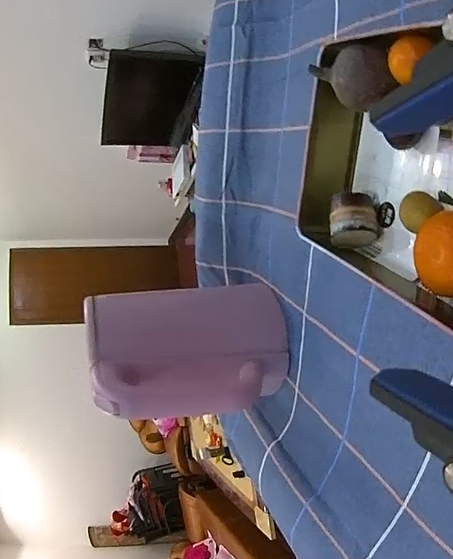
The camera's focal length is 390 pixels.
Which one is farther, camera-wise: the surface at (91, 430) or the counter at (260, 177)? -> surface at (91, 430)
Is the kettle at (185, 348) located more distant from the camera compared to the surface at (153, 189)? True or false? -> false
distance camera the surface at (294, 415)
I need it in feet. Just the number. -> 1.3
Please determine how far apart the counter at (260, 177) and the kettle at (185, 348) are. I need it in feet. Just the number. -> 0.7
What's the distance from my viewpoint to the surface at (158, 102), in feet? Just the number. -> 5.9
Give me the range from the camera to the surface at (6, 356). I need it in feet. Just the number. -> 12.4
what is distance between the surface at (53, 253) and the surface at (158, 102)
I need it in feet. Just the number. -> 9.7
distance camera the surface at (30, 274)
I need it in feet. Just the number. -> 13.3
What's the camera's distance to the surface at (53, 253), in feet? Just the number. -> 13.7
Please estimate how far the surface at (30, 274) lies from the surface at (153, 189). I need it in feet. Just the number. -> 6.5
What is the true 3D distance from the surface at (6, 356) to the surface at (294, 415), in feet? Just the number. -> 14.1
